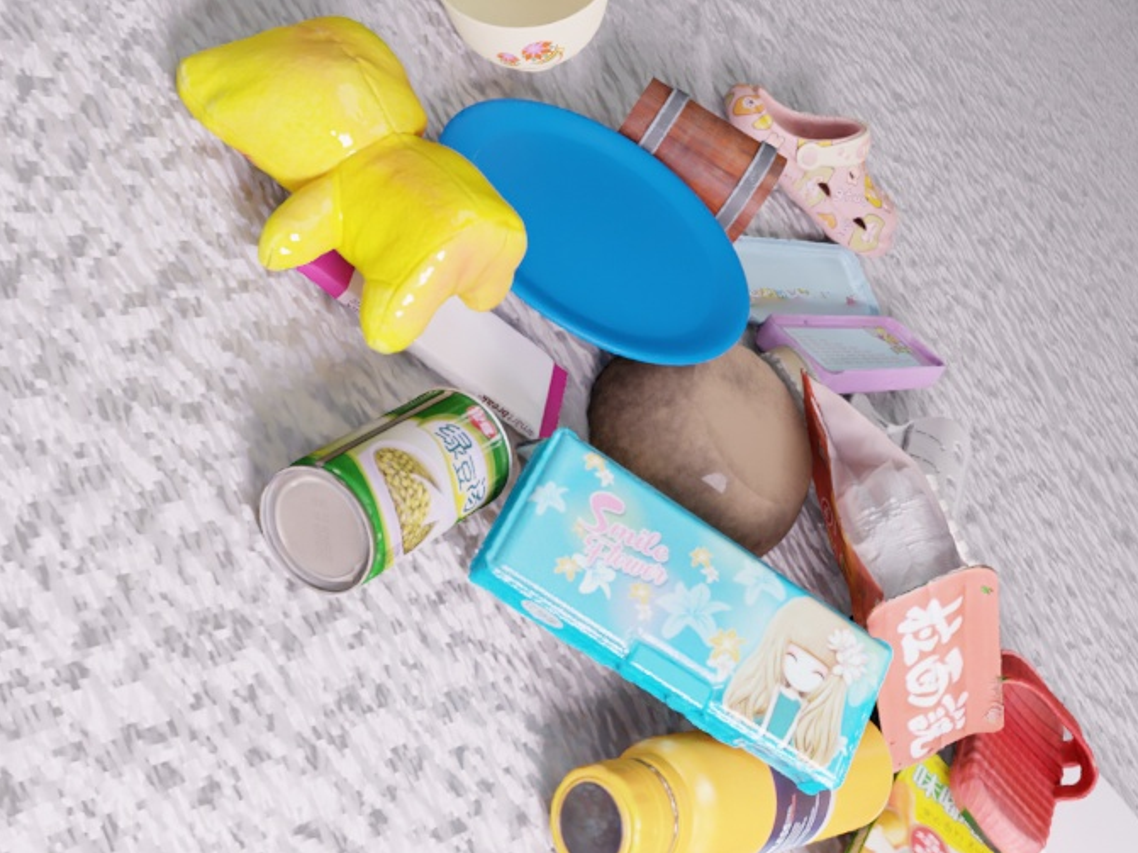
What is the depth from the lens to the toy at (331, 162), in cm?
81.9
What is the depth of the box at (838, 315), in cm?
123.5
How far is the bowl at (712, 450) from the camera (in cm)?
100.2
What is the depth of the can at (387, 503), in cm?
76.8
